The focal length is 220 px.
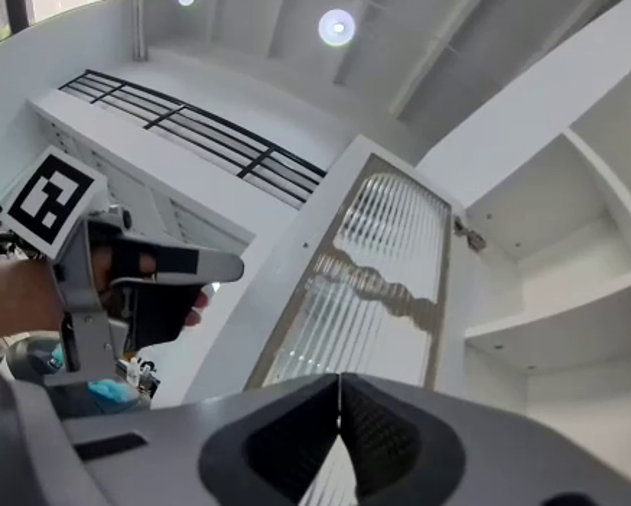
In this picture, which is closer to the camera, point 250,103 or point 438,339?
point 438,339

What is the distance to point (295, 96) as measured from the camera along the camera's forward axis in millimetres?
3360

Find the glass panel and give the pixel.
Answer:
(363,273)

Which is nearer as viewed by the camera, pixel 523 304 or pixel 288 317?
pixel 288 317

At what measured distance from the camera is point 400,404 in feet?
0.21

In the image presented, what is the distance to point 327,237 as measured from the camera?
0.934 feet

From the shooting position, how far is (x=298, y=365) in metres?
0.21

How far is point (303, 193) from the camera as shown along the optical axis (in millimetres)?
2476

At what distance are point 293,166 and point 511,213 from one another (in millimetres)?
2531

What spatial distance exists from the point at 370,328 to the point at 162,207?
299.3 centimetres

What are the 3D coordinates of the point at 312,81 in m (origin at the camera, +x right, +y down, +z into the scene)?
(-0.126, -3.108, 3.434)

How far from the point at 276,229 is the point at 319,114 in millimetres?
2547

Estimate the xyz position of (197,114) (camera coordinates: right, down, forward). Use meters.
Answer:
(-1.606, -1.824, 2.519)

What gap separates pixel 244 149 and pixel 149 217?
161.3 cm

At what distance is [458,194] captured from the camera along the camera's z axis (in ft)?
2.97

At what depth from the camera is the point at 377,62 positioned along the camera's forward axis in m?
2.88

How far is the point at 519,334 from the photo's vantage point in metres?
0.20

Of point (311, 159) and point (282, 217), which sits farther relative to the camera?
point (311, 159)
